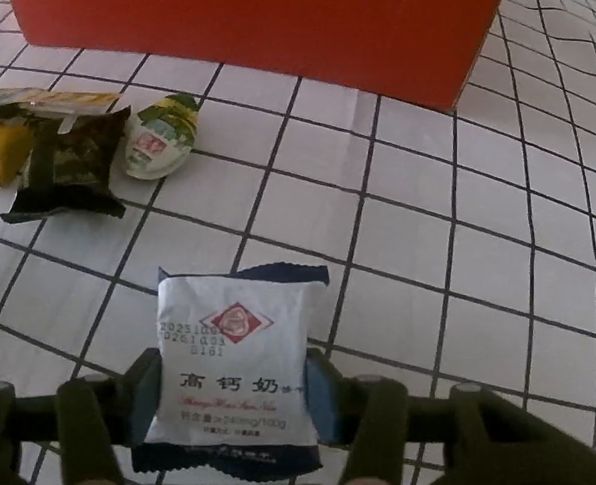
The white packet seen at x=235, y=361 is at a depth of 13.5cm.
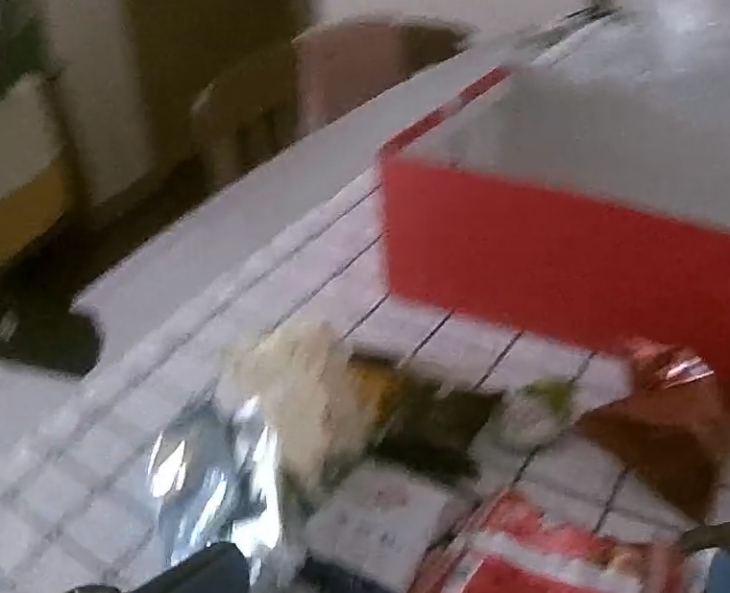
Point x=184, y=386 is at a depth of 42.5cm.
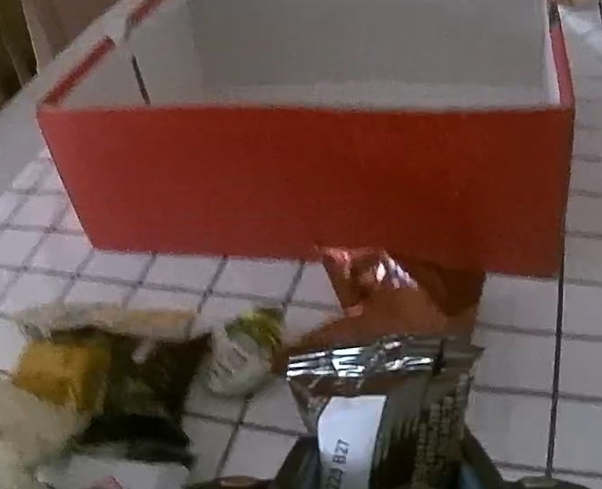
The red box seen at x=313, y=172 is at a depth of 32.0cm.
